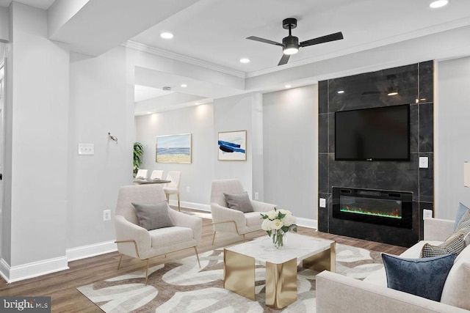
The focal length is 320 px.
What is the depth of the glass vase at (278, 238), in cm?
286.3
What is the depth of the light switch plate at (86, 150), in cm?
377.9
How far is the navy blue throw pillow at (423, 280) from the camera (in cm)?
143.5
